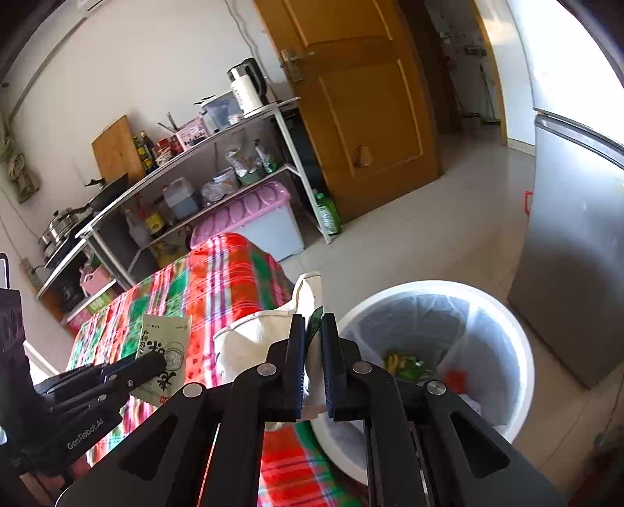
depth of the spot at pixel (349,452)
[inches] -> 6.8 inches
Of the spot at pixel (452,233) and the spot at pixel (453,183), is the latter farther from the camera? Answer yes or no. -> yes
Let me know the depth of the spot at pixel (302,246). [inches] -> 48.1 inches
